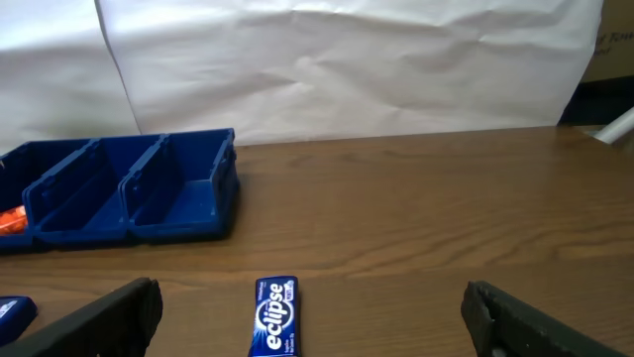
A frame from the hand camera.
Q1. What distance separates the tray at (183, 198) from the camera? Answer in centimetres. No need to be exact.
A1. around 45 centimetres

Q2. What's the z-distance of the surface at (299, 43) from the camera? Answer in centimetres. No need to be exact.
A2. around 52 centimetres

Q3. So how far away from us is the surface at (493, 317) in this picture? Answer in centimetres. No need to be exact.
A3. around 8 centimetres

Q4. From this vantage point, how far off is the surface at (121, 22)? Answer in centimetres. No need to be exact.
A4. around 50 centimetres

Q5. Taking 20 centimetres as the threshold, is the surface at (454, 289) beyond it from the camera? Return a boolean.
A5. true

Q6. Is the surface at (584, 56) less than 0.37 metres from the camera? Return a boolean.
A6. false

